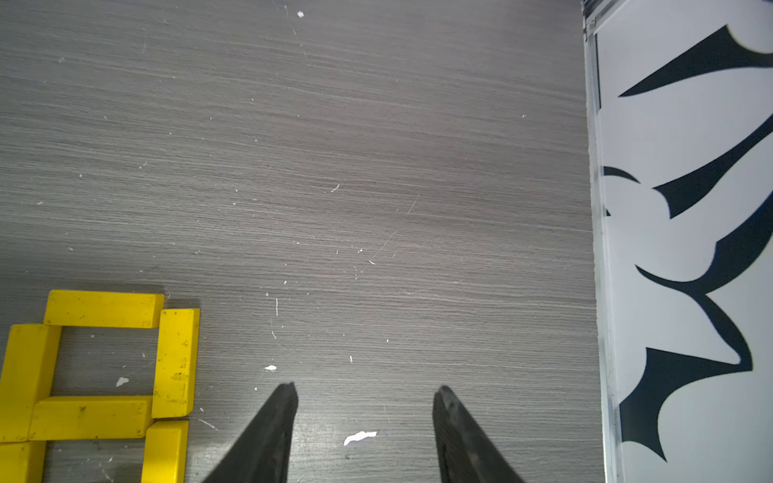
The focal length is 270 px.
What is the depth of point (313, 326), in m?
0.285
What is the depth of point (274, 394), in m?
0.087
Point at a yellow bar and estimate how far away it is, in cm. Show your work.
Position in the image: (76, 307)
Edge pixels: (103, 326), (104, 292)
Span in the image = sqrt((104 - 103)**2 + (326 - 292)**2) = 34 px
Actual span ~ 3.0 cm
Distance from the camera = focal length * actual span / span in the image = 270 * 3.0 / 34 = 23.8 cm
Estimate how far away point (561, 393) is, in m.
0.305
